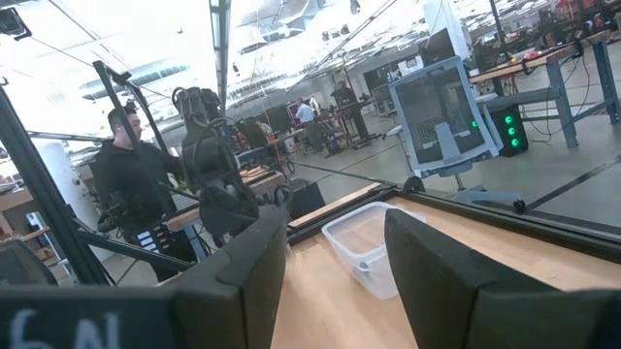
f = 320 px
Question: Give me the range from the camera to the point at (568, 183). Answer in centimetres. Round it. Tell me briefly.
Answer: The z-distance from the camera to the point at (568, 183) is 228 centimetres.

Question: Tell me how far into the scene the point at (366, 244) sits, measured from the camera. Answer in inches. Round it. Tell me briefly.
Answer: The z-distance from the camera to the point at (366, 244) is 23 inches.

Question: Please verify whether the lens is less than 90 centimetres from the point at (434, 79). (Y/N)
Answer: N

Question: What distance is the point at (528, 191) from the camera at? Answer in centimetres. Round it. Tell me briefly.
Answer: From the viewpoint of this photo, the point at (528, 191) is 240 centimetres away.

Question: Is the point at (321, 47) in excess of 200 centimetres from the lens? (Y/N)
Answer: Y

